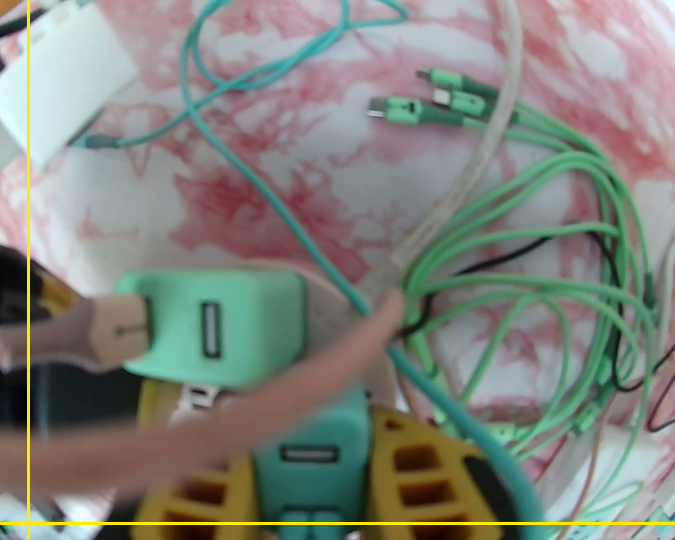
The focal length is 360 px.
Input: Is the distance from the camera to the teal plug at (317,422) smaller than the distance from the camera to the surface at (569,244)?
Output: yes
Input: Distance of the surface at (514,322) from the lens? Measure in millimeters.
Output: 130
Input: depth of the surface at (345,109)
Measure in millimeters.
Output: 138
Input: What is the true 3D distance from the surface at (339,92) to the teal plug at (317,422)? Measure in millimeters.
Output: 127
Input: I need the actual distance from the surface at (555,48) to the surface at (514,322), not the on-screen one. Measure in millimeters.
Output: 139
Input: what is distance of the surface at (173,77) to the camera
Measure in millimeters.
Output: 150
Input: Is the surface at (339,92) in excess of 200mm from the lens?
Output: no
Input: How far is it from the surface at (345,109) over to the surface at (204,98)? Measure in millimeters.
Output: 67
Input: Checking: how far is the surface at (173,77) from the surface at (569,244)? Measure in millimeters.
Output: 205
